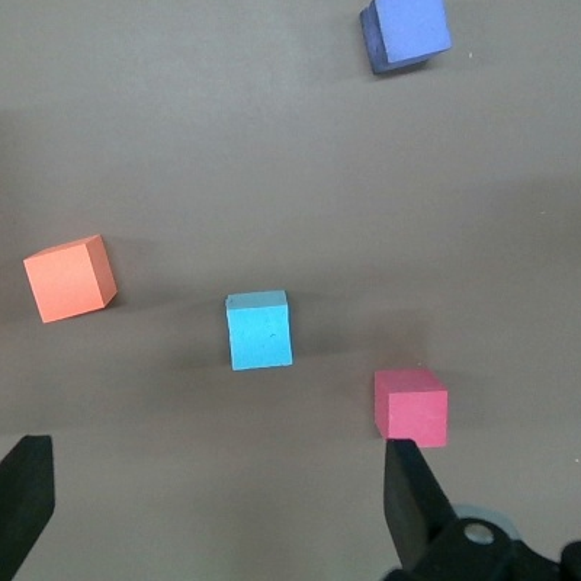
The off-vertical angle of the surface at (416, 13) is 88°.
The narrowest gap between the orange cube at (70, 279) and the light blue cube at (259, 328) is 0.106 meters.
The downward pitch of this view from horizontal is 75°.
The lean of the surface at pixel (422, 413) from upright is 88°.
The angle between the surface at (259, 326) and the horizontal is 1°.
